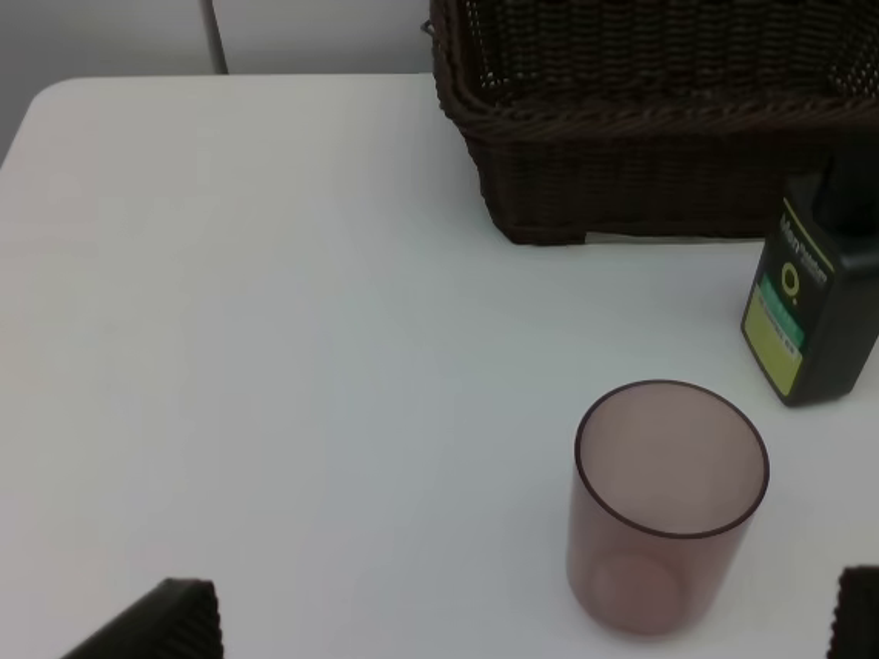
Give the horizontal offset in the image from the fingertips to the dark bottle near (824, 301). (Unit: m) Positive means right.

0.138

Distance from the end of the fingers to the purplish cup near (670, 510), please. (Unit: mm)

282

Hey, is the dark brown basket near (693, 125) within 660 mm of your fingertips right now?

yes

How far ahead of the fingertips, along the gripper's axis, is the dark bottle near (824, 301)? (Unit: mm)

282

